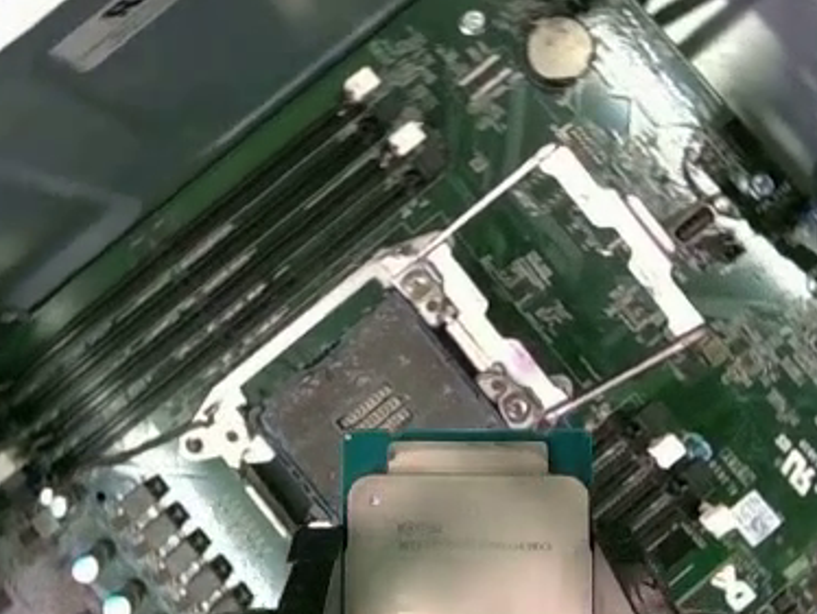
**Question:** Looking at this photo, what's the depth of the cpu cover (inches)? Roughly is fine. Just the number.
**Answer:** 10

**Question:** For the round coin battery, is its width over 0.4 inches? Answer yes or no.
**Answer:** Yes

